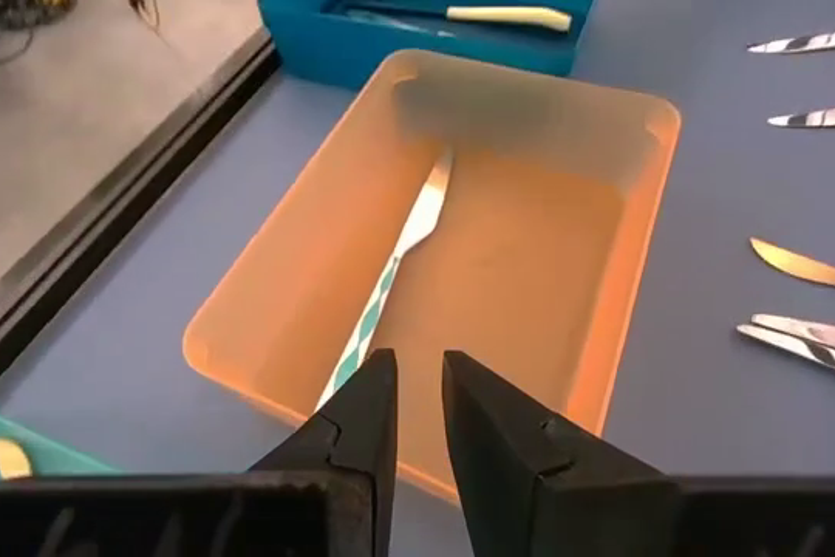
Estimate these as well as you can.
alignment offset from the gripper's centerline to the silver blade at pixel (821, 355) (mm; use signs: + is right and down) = [227, 70]
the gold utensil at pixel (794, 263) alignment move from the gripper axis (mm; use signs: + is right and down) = [240, 35]
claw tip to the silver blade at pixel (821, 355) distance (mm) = 276
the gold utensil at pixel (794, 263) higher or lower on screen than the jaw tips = higher
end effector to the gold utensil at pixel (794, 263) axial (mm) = 186
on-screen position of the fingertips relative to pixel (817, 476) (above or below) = above
